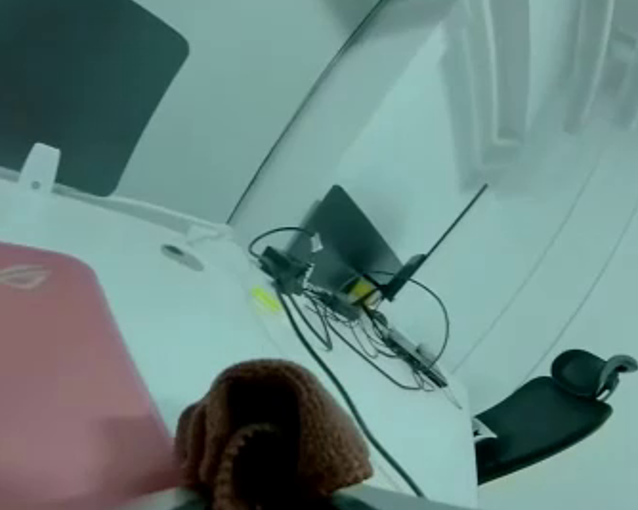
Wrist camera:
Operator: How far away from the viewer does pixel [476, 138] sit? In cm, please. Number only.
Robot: 145
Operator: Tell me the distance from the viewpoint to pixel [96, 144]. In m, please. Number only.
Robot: 0.31
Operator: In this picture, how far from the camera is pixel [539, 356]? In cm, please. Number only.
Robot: 131
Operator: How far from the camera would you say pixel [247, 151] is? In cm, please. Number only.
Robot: 81
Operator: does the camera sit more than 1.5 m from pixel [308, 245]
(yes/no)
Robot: No
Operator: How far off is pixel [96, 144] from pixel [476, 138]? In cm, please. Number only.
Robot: 163
